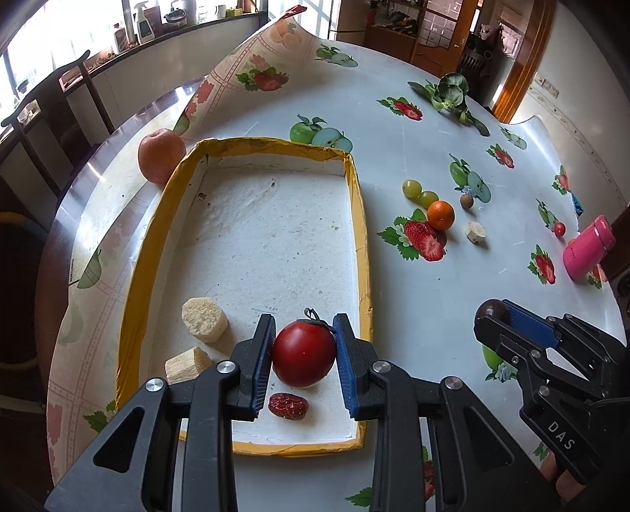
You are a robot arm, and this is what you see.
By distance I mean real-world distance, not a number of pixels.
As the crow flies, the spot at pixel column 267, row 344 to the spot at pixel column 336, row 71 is four hundred eighty-eight millimetres.
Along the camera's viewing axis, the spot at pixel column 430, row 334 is two hundred four millimetres out.
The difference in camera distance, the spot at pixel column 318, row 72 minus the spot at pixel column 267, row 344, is two hundred sixty-four millimetres.
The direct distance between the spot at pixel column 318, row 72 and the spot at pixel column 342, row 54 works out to one hundred twelve millimetres.
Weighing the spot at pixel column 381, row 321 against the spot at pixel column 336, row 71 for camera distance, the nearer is the spot at pixel column 381, row 321.
